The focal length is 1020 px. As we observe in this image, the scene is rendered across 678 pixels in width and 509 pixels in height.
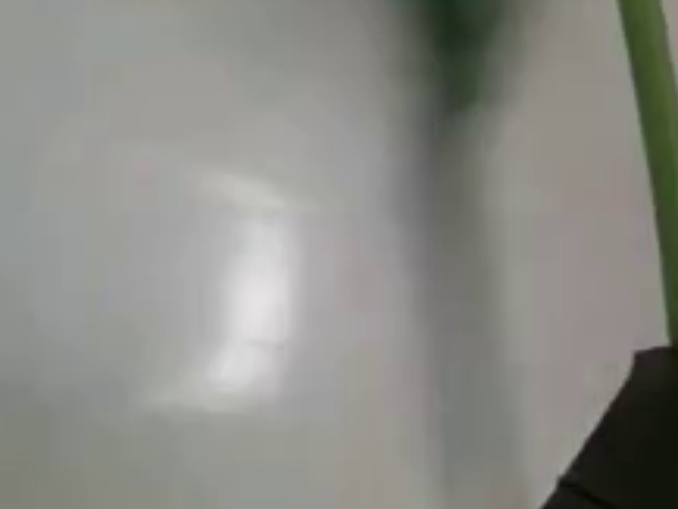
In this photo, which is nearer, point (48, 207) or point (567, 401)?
point (48, 207)

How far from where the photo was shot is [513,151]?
28.4cm

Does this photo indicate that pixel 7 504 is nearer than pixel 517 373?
Yes

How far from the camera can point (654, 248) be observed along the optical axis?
300mm

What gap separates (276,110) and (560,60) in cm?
8.9

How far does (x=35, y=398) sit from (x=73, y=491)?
0.85 inches

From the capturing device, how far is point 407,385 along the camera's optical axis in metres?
0.27

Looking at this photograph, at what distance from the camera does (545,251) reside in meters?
0.29

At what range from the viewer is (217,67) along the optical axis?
0.26 metres

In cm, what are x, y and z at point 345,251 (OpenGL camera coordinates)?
(0.3, 0.1, -26.3)

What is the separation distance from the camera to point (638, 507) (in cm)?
6.8

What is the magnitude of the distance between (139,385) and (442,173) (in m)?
0.09

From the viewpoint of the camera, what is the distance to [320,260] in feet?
0.85

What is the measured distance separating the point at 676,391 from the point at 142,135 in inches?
7.09

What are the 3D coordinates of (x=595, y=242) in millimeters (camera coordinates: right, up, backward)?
(76, 4, -293)

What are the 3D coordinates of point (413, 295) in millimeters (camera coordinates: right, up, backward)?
(20, -11, -269)

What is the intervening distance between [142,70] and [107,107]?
12 mm

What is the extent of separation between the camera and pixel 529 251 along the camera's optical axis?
283mm

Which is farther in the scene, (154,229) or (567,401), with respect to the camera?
(567,401)

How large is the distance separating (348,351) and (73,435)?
0.06m

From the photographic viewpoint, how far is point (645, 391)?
8.9 cm
